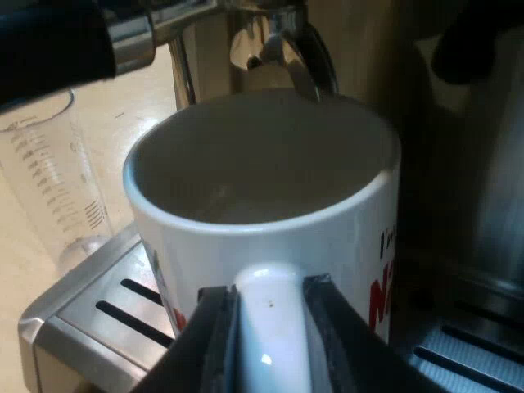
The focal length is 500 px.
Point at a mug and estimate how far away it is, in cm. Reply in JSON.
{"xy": [260, 190], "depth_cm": 19.2}
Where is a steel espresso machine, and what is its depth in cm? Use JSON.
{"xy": [443, 329], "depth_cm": 21.2}
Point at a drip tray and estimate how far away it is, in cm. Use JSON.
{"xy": [97, 331], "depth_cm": 21.8}
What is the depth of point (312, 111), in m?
0.173
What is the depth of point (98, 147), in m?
0.454
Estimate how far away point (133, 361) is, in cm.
20.6
